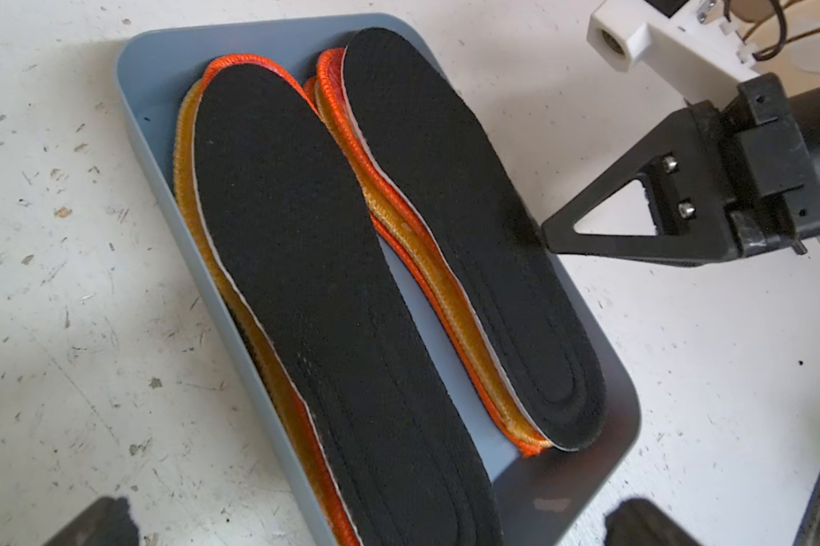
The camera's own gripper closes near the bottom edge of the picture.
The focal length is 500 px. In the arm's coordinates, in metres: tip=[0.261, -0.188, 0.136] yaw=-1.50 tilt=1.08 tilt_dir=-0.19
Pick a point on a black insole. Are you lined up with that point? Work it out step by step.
Black insole: at (280, 193)
Spot straight below the gripper: (233, 542)
Error right in the picture ≈ -0.006 m, ignoring height (the point only appears right of the landing spot because of the viewpoint)
Error up in the picture ≈ 0.126 m
Picture right, in the arm's axes = (cos(yaw), sin(yaw)) = (cos(-1.50), sin(-1.50)) = (0.071, -0.997)
Picture up, in the arm's axes = (-sin(yaw), cos(yaw)) = (0.997, 0.071)
Move = error right × picture right + error up × picture up = -0.006 × (0.071, -0.997) + 0.126 × (0.997, 0.071) = (0.125, 0.015) m
Goal = tip + move = (0.261, -0.188) + (0.125, 0.015) = (0.386, -0.173) m
Length of the move = √(0.125² + 0.015²) = 0.126 m
Lined up (within 0.02 m)? 0.126 ≥ 0.02, so no
